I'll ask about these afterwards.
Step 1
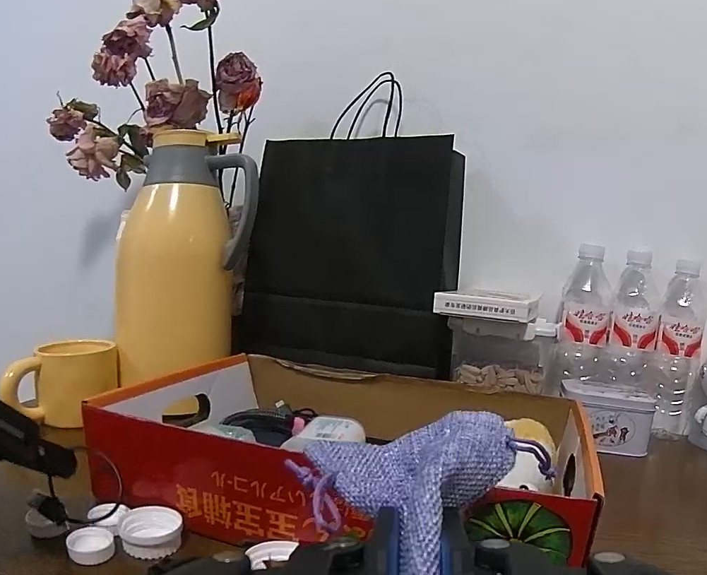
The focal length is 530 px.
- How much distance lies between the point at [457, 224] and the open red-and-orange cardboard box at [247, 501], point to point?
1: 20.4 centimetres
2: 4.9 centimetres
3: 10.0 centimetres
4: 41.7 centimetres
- 4: 41.7 centimetres
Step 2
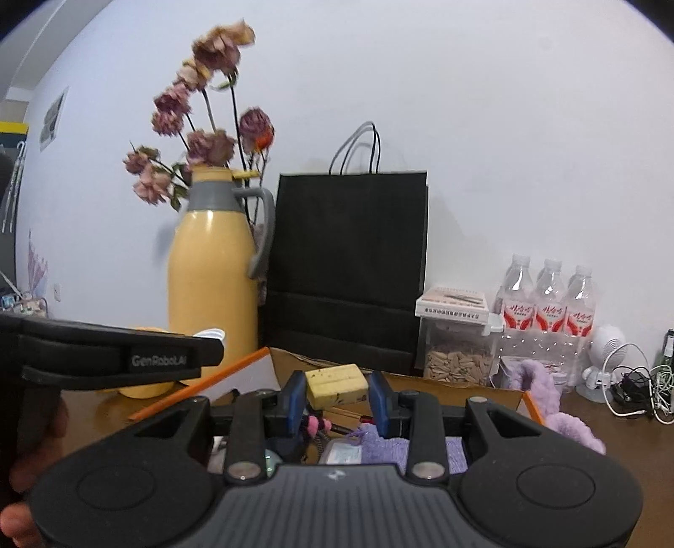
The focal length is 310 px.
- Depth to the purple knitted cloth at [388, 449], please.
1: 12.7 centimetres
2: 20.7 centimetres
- 2: 20.7 centimetres
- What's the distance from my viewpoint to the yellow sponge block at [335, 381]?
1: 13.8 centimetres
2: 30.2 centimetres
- 1: 13.8 centimetres
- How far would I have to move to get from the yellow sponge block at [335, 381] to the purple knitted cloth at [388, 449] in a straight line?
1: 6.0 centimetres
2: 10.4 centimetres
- 2: 10.4 centimetres
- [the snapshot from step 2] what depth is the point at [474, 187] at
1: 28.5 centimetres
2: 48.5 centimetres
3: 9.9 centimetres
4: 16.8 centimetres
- 2: 48.5 centimetres
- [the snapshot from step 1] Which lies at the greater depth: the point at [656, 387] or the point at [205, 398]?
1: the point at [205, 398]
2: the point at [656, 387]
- 2: the point at [656, 387]
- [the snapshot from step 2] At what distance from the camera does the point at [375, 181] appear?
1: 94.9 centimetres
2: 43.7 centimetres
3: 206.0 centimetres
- 2: 43.7 centimetres
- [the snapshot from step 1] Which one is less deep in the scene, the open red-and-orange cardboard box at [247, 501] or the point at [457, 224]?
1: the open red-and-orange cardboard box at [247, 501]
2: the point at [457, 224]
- 1: the open red-and-orange cardboard box at [247, 501]
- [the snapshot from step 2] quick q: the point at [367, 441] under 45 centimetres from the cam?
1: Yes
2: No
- 1: Yes
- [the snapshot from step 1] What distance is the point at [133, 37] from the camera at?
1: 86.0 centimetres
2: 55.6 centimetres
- 2: 55.6 centimetres
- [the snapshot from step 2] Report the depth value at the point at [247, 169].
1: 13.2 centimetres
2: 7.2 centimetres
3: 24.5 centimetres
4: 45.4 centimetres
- 4: 45.4 centimetres
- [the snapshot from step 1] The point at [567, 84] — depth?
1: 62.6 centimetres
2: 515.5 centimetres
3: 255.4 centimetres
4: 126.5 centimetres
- 1: 62.6 centimetres
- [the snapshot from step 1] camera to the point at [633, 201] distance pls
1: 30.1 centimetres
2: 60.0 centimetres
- 2: 60.0 centimetres
